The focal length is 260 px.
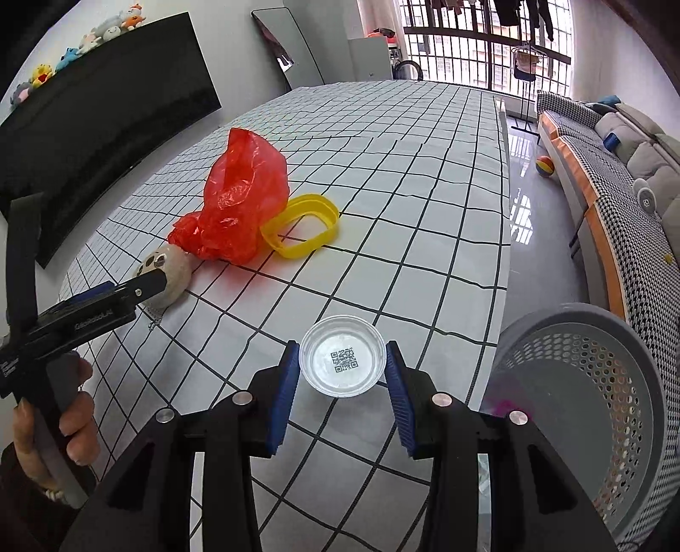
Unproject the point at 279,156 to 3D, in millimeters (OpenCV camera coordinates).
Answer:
(-50, -107, 187)

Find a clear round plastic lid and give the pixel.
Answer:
[342, 361]

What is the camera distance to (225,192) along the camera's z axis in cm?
16.8

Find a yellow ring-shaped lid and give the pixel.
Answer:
(304, 232)

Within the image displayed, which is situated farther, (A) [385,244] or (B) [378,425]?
(A) [385,244]

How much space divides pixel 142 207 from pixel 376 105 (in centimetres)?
57.5

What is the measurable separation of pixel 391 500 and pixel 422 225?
214mm

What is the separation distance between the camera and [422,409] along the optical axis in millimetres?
74

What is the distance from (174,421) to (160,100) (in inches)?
65.28

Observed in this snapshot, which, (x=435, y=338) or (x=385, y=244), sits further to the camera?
(x=385, y=244)

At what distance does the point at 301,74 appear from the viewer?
1593 millimetres

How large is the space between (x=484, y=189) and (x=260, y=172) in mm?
232

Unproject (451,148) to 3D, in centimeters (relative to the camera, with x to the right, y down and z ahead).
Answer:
(15.8, -20.2, 31.0)

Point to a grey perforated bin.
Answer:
(595,408)

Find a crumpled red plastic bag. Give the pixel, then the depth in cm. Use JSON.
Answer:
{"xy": [238, 204], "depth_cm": 16.2}

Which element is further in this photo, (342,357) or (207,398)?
(207,398)

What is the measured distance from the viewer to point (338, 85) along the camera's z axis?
0.765 meters

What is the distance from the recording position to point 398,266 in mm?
201

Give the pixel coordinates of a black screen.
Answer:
[98, 119]

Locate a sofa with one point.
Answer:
(629,178)

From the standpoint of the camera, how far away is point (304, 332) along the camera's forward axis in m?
0.181

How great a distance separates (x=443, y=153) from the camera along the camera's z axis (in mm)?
302

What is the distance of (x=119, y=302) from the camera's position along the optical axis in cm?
11.5
